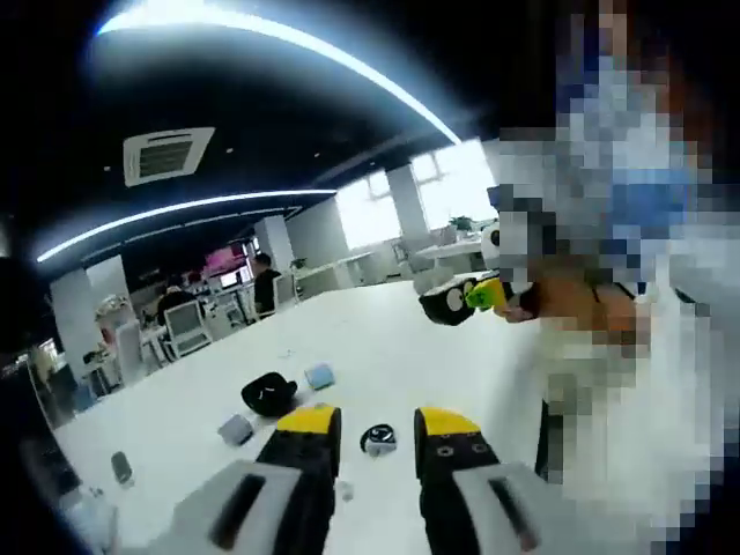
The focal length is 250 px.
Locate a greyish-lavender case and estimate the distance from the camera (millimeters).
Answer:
[234,429], 282 millimeters

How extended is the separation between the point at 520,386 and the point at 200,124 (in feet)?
9.463

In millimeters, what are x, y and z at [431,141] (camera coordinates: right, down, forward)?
(1093, -2970, 4012)

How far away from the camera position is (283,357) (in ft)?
1.974

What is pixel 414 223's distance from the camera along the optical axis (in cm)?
507.7

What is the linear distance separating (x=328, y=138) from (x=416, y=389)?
3707mm

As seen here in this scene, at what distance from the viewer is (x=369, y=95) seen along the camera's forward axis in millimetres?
2188

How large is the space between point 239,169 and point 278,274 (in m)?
1.832

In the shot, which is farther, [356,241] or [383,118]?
[356,241]

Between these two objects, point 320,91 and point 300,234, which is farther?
point 300,234

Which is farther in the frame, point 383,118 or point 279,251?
point 279,251

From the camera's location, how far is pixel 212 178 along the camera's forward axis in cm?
267.5

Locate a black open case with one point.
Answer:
(267, 393)

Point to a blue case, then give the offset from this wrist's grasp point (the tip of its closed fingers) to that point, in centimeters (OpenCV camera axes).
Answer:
(317, 377), offset (-10.3, 10.1, 29.1)

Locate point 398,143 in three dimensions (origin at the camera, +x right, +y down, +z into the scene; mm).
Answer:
(415, -2770, 3894)

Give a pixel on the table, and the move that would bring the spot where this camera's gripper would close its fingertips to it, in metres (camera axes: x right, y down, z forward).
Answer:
[382, 359], offset (0.015, 0.079, 0.349)

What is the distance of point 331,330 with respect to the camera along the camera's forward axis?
2.426 feet

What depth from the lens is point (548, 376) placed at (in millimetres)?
263

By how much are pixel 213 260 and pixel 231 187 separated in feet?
4.779

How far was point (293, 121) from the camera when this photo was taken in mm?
2284

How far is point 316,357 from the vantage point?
0.558 metres
